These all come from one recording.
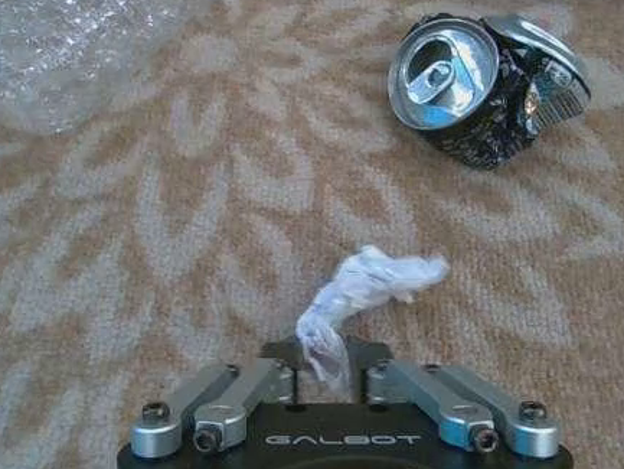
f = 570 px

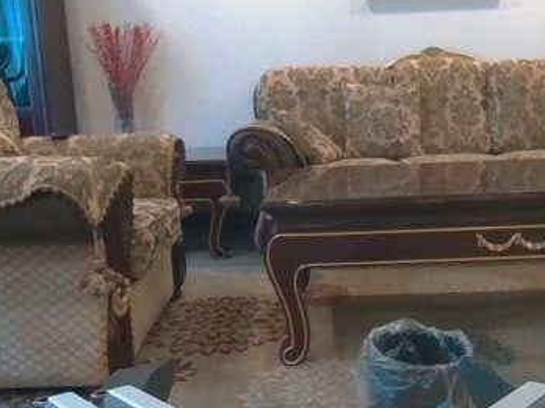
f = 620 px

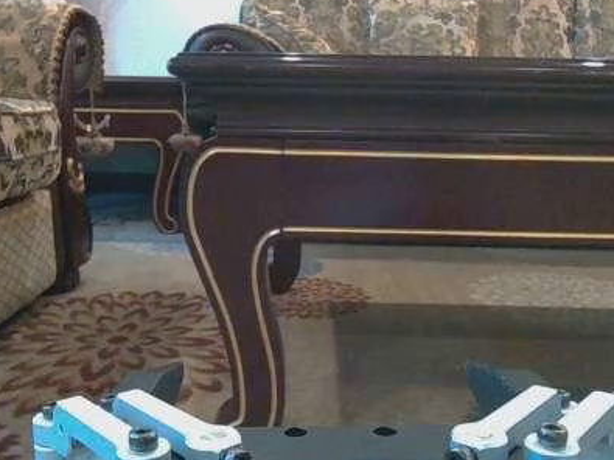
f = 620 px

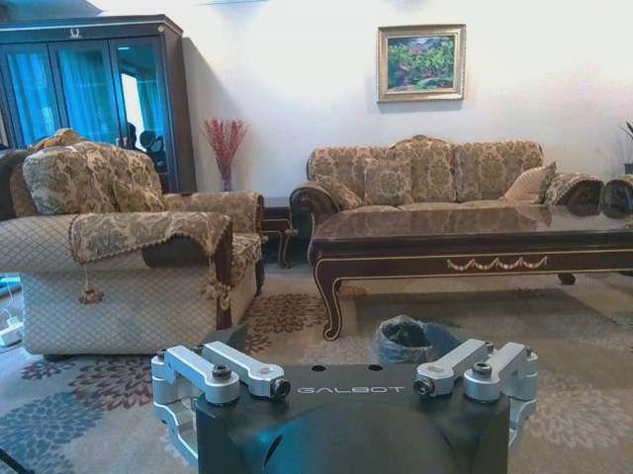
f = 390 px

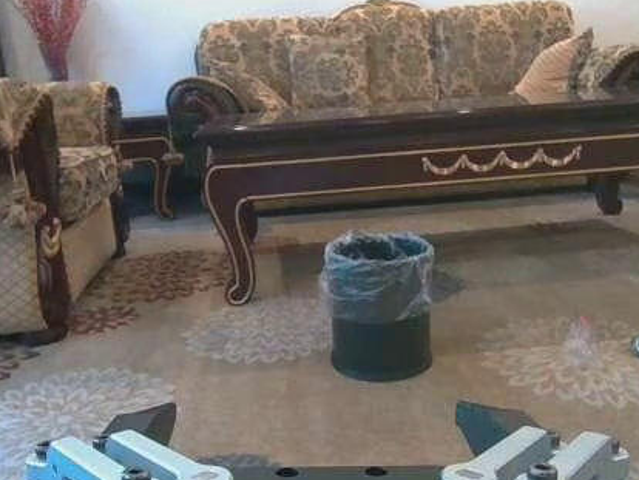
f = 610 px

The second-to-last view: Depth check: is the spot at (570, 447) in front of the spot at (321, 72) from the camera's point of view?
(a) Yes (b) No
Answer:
a
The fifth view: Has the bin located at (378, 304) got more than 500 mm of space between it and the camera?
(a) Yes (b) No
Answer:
a
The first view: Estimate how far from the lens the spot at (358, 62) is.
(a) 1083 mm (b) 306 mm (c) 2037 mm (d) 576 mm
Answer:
b
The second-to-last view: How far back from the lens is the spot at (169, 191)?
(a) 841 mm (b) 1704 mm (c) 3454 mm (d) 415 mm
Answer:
c
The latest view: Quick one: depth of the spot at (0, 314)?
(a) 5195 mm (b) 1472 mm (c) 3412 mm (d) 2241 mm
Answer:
b
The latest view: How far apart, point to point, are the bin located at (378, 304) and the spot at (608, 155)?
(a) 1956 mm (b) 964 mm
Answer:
b
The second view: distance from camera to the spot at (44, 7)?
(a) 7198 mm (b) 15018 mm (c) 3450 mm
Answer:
c
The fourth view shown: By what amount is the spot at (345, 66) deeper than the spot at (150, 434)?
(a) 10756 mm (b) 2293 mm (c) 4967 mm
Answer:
b
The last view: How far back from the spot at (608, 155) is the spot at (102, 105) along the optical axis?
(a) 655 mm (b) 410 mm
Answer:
b
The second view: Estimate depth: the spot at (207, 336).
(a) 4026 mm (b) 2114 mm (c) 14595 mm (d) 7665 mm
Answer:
b
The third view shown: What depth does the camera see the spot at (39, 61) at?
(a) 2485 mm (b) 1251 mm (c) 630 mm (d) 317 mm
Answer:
b
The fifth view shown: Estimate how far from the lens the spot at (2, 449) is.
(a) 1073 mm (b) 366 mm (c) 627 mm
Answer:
a
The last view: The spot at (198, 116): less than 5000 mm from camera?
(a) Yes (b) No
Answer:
a
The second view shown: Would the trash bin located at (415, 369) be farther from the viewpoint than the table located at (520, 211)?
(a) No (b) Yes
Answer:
a
